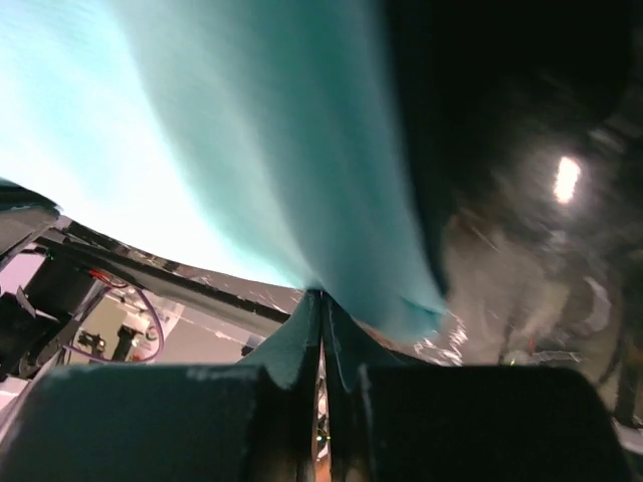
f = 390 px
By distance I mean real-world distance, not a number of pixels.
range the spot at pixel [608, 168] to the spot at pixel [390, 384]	4.4 centimeters.
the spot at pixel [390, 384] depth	3.3 centimeters.
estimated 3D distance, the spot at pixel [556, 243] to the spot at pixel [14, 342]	52.1 centimeters.
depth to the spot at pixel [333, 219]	10.0 centimeters.
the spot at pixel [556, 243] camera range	7.2 centimeters.
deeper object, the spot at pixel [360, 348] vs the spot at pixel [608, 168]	The spot at pixel [360, 348].
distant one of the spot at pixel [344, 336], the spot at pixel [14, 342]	The spot at pixel [14, 342].
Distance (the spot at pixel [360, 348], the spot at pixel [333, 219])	3.3 centimeters.
